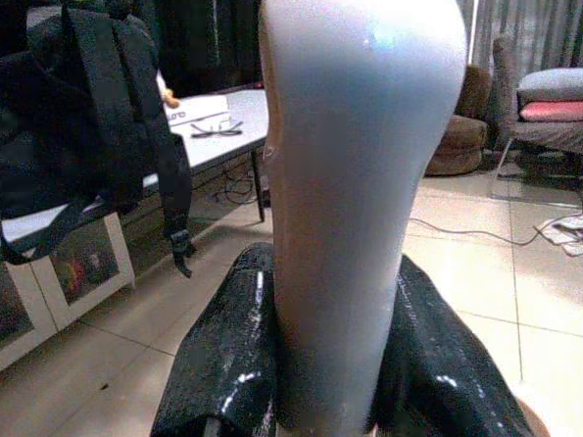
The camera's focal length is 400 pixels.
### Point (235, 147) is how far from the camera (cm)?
Looks like 80.2 centimeters.

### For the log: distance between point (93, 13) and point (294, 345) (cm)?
The distance is about 49.2 centimeters.

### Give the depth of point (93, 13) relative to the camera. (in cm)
Looks like 43.2 centimeters.

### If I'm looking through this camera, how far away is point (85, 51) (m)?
Close to 0.423 meters.

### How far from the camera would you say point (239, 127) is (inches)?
Its depth is about 37.5 inches.

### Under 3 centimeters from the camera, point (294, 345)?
No.

